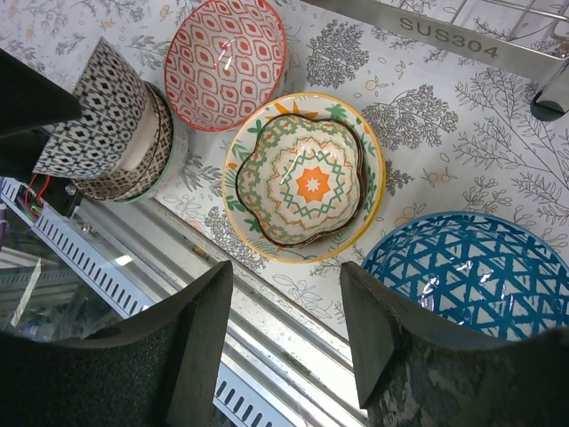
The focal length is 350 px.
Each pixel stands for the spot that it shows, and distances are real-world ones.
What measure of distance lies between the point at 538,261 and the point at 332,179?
0.143 m

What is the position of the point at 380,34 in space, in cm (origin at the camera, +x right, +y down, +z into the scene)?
(8.0, -15.8, 29.7)

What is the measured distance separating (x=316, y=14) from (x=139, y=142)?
0.199 meters

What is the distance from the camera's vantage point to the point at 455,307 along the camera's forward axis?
230mm

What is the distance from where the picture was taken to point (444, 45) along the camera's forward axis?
0.741 ft

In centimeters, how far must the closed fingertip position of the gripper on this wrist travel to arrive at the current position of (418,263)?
12.1

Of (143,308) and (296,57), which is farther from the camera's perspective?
(143,308)

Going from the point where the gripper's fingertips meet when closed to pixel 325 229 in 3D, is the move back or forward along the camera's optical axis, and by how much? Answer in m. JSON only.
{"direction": "forward", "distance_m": 0.100}

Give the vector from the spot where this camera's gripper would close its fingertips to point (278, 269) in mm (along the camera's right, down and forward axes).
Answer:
(-8, 29, 169)

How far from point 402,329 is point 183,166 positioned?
0.331m

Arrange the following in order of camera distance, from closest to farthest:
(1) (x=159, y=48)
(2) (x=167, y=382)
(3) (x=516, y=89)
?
(2) (x=167, y=382), (3) (x=516, y=89), (1) (x=159, y=48)

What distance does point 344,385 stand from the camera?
0.290m

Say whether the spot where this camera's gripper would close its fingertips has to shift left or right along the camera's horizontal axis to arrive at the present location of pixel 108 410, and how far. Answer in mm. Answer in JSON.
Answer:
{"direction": "left", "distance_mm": 28}

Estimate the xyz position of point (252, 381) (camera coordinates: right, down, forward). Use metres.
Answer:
(-0.033, 0.152, 0.321)

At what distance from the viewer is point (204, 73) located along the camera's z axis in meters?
0.334

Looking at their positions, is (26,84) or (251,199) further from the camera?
(251,199)

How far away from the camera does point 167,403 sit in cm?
7.3

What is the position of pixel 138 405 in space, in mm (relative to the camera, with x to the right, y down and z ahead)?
(-28, 35, 64)

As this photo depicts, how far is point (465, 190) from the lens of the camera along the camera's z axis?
10.48 inches

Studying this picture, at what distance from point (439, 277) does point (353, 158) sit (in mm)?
101

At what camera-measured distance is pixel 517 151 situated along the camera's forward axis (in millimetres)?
255

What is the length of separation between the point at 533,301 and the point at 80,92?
305 mm

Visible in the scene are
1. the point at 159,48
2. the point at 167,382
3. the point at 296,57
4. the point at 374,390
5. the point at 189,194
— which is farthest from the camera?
the point at 159,48

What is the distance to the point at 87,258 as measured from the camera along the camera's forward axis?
406 millimetres

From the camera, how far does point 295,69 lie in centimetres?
32.4

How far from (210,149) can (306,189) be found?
127 millimetres

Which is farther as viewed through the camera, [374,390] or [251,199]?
[251,199]
